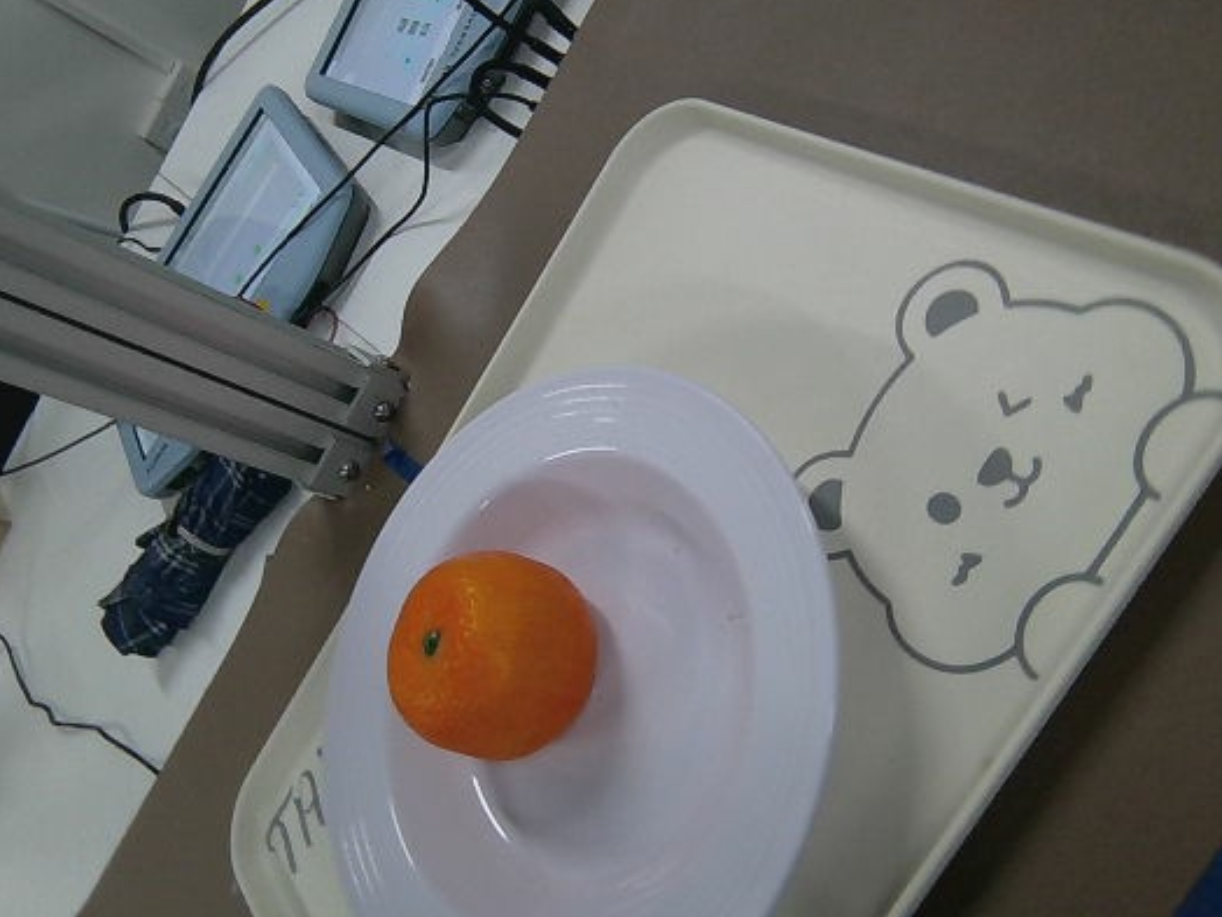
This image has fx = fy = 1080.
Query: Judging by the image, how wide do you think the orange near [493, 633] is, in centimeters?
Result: 7.0
